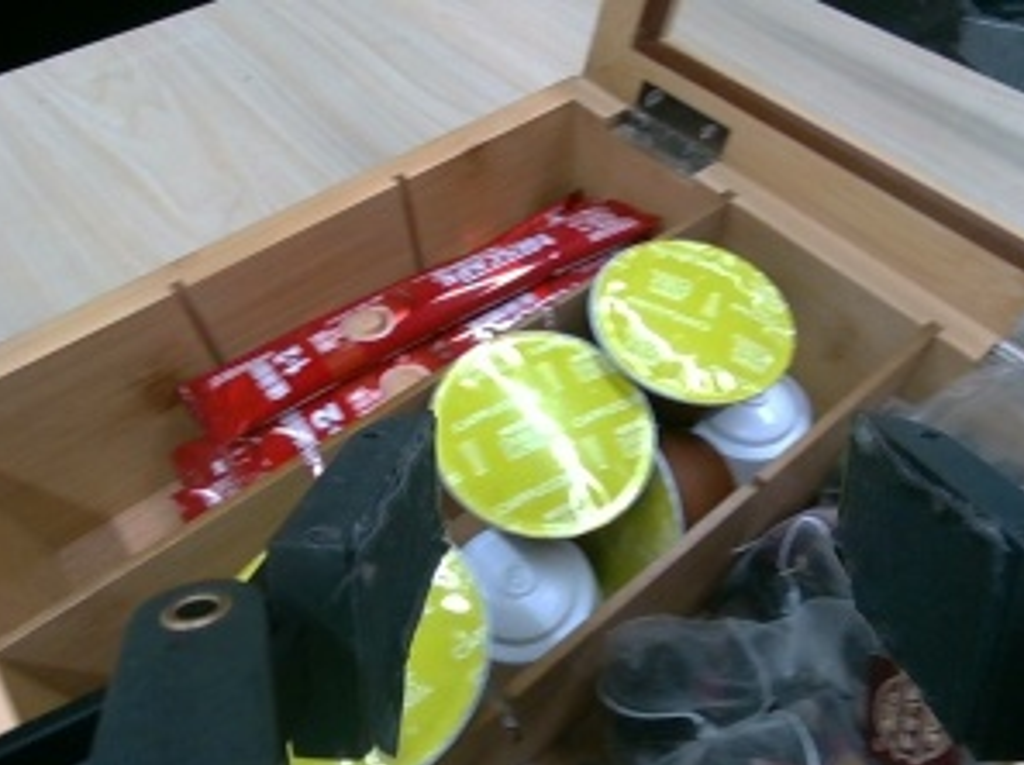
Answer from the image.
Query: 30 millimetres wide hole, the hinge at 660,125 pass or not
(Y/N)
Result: Y
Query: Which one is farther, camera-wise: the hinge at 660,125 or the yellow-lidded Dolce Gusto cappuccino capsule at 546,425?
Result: The hinge
